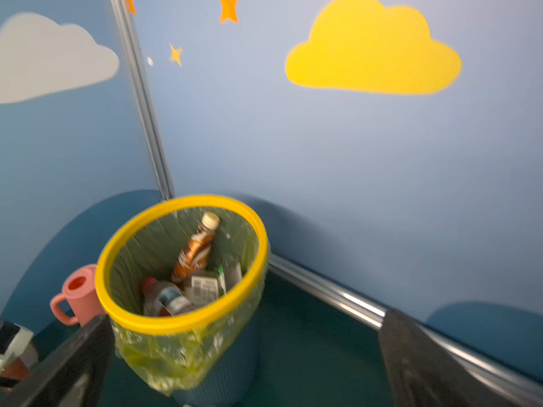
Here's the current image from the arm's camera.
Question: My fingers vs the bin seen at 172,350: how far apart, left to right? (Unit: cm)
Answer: 8.2 centimetres to the left

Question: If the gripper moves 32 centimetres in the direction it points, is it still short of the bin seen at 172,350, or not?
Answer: nope

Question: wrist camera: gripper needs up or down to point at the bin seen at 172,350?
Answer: down

